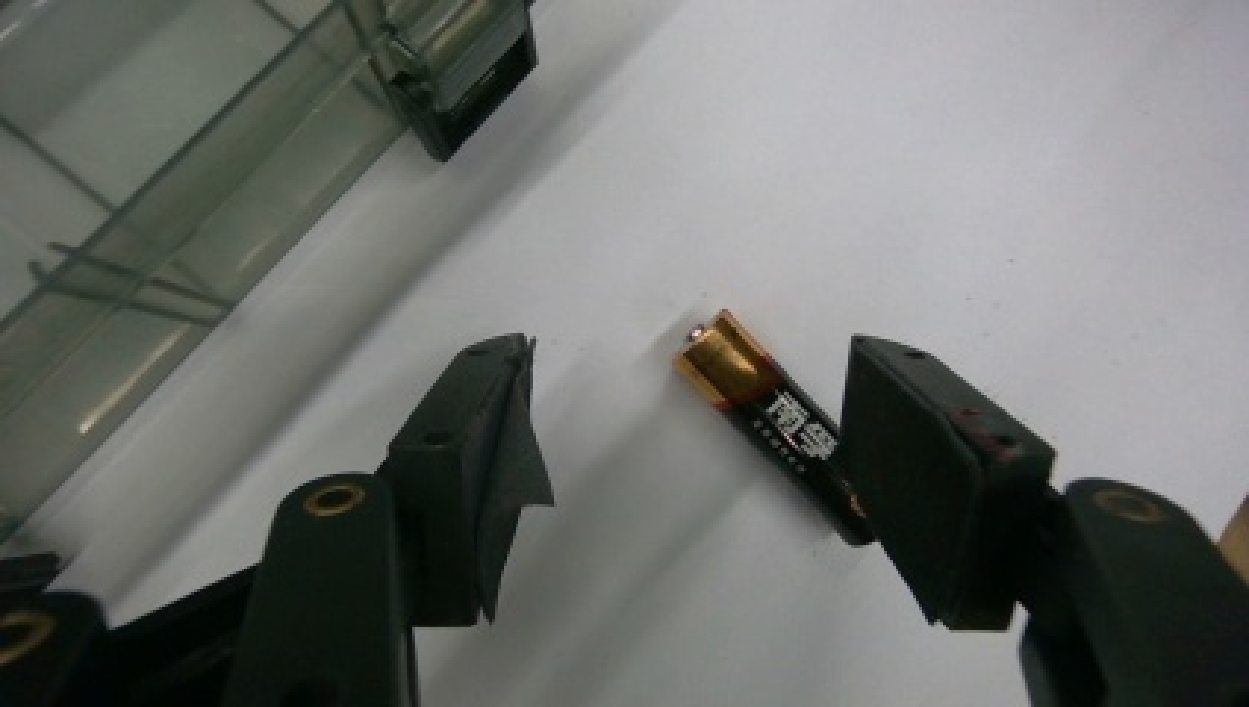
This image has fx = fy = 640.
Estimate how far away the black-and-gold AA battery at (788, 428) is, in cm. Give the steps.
True size ≈ 1.2 cm
Endpoints: (764, 452), (813, 405)
Size in pixels = √((813 - 764)² + (452 - 405)²) = 68 px
Distance = focal length × true size / size in pixels = 640 × 1.2 / 68 = 11.3 cm
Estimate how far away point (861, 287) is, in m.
0.129
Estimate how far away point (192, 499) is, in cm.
10.8
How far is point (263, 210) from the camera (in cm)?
10.3
